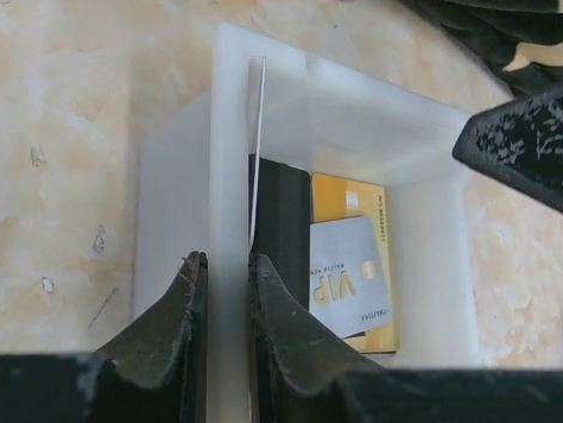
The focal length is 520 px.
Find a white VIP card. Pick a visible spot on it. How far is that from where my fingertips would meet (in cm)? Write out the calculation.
Where the fingertips would meet: pixel (229, 266), depth ~ 14.9 cm
White VIP card: pixel (348, 303), depth ~ 24.3 cm
Ahead = object depth - fingertip depth = 24.3 - 14.9 = 9.4 cm
Right of the fingertips ~ 5.6 cm
Down from the fingertips ~ 3.0 cm
Total distance = sqrt(ahead**2 + right**2 + down**2) = sqrt(9.4**2 + 5.6**2 + 3.0**2) = 11.3 cm
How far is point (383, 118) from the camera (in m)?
0.192
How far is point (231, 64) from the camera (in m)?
0.147
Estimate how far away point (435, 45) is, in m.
0.365
